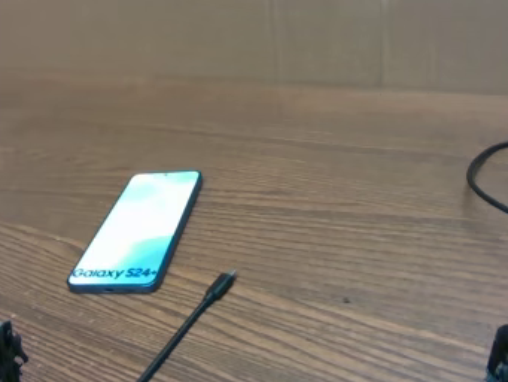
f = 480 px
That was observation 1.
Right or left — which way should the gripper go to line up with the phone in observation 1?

left

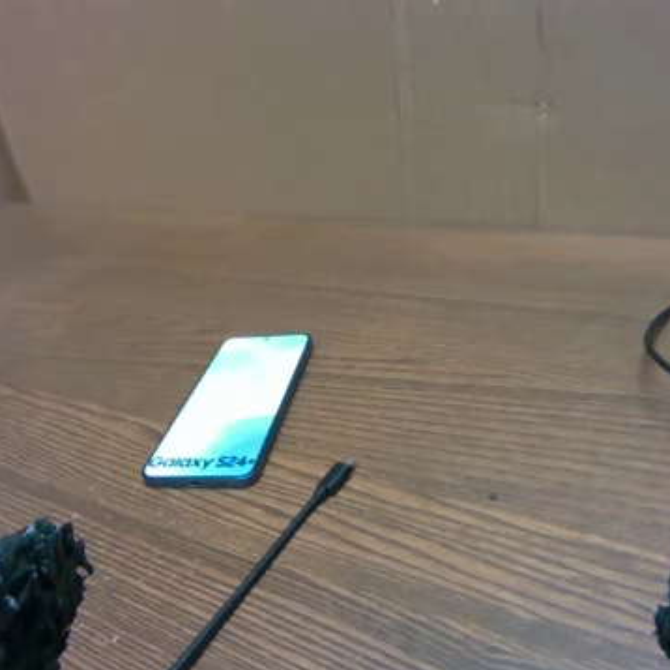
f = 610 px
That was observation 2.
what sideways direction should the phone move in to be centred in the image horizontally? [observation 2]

right

